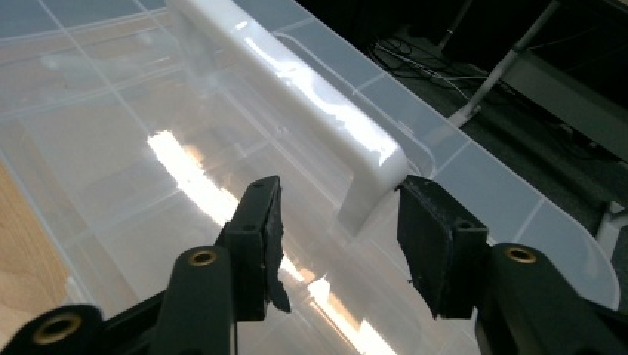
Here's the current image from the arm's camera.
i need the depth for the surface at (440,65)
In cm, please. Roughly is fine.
roughly 178 centimetres
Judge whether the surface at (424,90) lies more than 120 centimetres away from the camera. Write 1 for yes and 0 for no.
1
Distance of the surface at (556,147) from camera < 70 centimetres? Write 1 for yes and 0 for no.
0
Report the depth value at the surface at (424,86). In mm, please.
roughly 1653 millimetres
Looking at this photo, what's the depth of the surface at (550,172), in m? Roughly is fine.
roughly 1.49 metres
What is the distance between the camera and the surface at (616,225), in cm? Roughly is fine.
roughly 131 centimetres
